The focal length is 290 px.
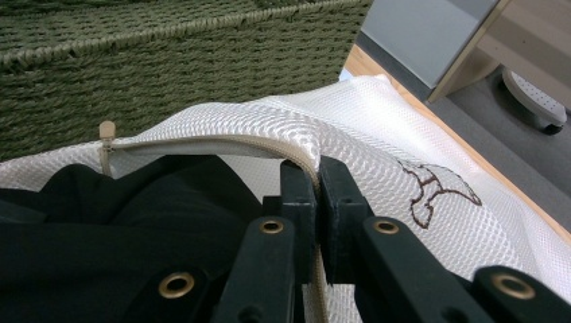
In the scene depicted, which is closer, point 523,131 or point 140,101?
point 140,101

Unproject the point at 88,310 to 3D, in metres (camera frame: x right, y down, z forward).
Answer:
(-0.075, 0.057, 0.111)

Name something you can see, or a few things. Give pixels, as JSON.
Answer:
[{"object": "small dark emblem", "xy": [437, 187]}]

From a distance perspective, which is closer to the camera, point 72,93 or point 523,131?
point 72,93

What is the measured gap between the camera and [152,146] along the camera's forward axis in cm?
17.3

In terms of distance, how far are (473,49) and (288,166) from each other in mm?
1410

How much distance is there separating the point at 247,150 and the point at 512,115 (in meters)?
1.798

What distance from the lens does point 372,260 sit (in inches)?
2.60

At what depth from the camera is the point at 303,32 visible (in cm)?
29.7

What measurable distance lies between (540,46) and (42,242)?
143.2 cm

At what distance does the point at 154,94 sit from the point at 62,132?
0.248 feet

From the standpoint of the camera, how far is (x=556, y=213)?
1.153 meters

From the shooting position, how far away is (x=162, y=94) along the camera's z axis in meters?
0.259

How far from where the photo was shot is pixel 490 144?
4.345 feet

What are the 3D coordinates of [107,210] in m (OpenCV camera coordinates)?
(-0.102, 0.028, 0.167)

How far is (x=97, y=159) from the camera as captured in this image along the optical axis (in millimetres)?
192

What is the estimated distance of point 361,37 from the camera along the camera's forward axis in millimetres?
1540
